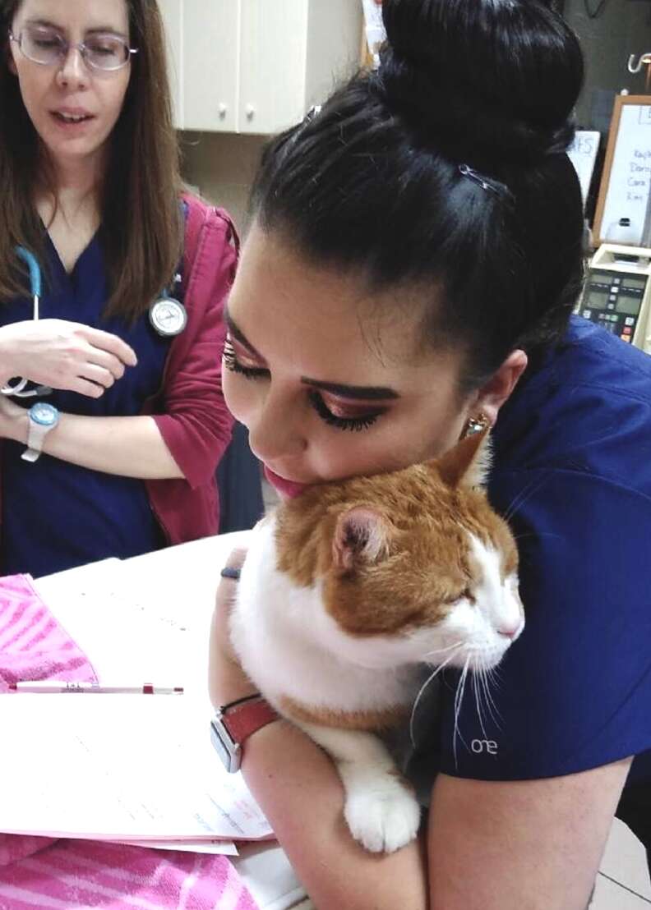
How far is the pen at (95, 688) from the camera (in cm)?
92.8
